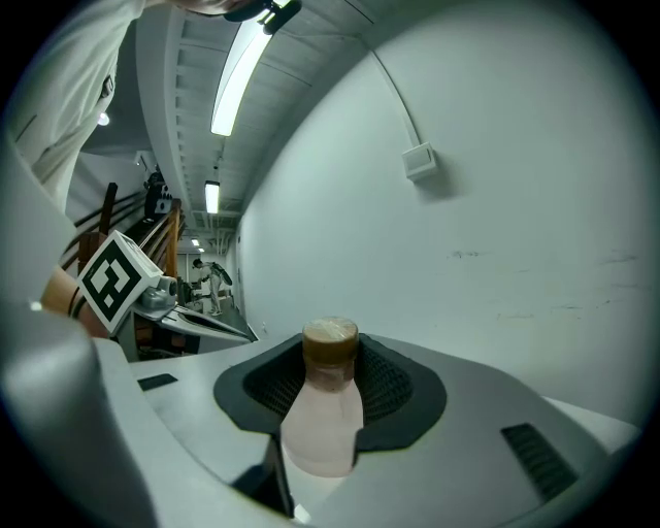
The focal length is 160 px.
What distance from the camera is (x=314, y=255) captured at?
82.4 centimetres

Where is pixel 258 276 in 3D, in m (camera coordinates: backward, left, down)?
(-1.824, 0.888, 0.199)

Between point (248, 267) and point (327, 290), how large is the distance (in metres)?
2.096

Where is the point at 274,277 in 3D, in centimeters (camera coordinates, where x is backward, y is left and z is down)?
(-133.4, 49.1, 15.2)

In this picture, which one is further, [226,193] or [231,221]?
[231,221]

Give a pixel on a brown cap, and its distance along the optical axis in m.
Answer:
[330,347], 0.082 m

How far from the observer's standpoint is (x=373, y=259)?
1.737 ft

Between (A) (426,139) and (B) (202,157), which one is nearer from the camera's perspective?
(A) (426,139)

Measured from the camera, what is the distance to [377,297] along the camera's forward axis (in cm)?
51.6

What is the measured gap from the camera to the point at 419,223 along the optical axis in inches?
15.90

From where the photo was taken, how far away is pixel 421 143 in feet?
1.203

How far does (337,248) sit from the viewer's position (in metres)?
0.676

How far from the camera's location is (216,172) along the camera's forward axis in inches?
77.25

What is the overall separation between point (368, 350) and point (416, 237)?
0.416 metres

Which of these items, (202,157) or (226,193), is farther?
(226,193)

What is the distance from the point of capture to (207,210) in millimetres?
2526

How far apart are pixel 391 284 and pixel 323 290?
1.224ft

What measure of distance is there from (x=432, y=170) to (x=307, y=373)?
49.1cm
